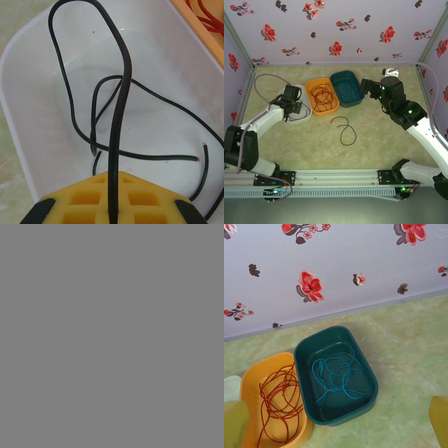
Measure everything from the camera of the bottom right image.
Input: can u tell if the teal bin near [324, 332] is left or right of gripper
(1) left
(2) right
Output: 1
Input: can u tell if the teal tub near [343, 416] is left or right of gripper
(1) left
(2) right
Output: 2
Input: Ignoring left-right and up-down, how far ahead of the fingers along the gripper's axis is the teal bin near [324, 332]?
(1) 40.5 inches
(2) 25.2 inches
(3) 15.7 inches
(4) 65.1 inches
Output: 3
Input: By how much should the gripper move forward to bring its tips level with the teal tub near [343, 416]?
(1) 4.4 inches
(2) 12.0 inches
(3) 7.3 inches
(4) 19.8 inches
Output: 3
